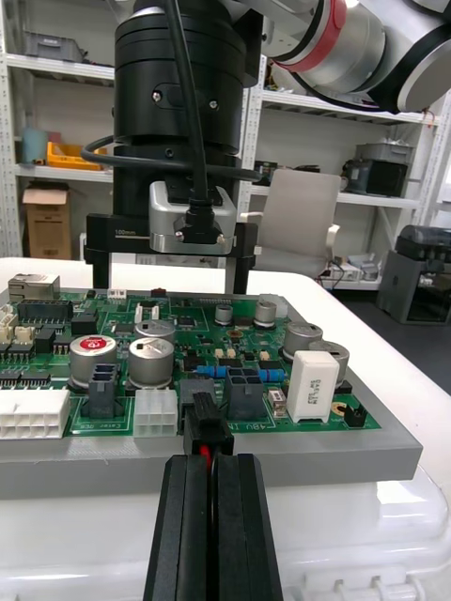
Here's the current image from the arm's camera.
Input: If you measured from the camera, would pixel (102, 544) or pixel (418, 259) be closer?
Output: Pixel (102, 544)
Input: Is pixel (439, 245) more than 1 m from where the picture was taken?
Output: Yes
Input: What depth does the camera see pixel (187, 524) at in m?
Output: 0.08 m
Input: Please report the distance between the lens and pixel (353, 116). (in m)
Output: 2.72 m
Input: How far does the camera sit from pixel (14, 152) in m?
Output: 2.24 m
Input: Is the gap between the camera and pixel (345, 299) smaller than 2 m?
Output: No
